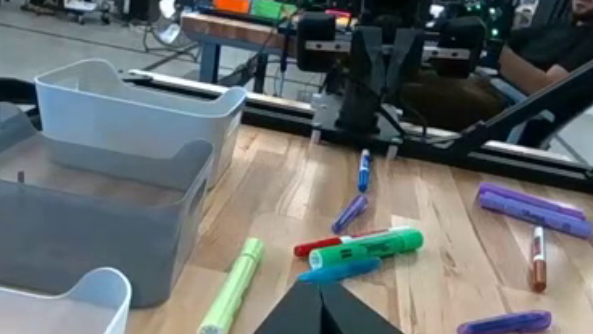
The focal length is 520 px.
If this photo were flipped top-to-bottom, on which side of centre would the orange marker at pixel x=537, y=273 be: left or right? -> right
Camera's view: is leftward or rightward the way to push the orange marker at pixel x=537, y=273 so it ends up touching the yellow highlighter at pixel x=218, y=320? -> leftward
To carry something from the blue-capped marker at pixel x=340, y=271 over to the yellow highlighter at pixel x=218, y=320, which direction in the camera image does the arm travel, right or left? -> left
